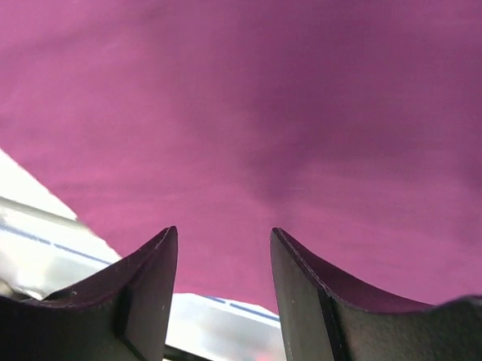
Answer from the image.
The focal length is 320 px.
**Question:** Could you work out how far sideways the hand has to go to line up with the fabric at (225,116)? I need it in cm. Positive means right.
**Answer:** 0.1

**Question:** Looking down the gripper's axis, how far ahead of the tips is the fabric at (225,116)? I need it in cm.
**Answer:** 4.4

